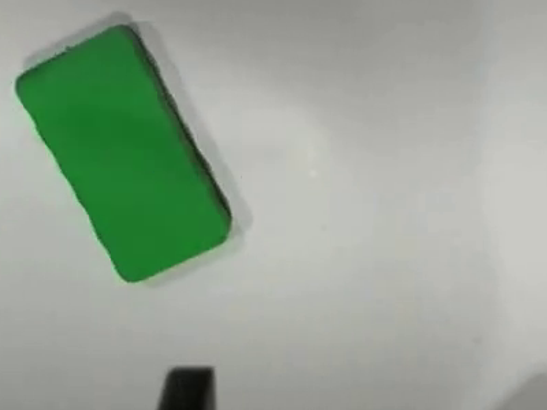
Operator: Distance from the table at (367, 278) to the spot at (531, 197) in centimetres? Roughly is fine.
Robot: 8 cm
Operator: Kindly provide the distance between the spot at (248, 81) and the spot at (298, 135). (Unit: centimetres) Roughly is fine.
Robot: 3 cm
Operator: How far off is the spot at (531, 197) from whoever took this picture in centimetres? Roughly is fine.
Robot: 46 cm
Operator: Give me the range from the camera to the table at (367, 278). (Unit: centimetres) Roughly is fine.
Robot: 47 cm
